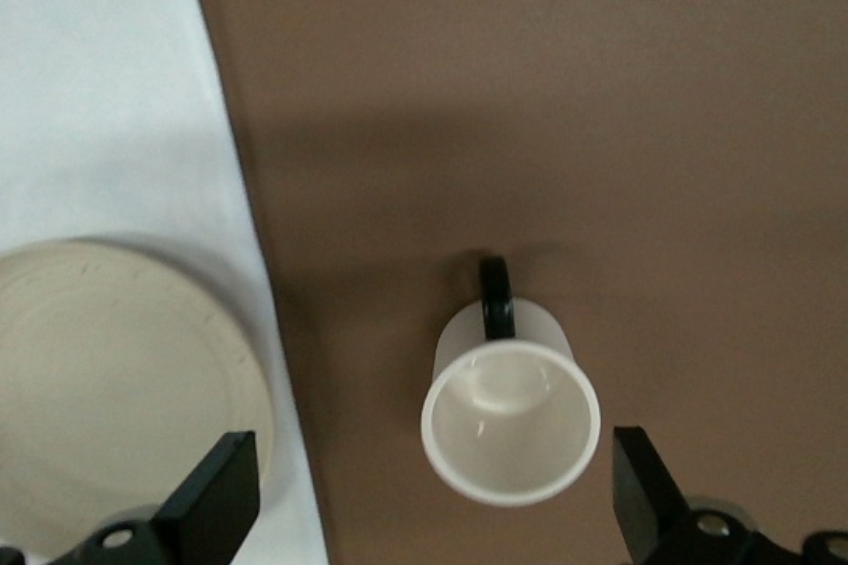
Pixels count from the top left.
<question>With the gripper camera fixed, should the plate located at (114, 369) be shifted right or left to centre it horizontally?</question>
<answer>Right.</answer>
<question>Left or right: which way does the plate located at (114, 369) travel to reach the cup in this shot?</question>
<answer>Right.</answer>
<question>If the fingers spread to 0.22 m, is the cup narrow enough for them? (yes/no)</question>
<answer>Yes.</answer>
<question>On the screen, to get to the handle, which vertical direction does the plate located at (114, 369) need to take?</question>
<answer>Up.</answer>
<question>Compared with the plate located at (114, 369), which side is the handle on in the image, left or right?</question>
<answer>Right.</answer>
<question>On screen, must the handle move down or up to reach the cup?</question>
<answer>Down.</answer>
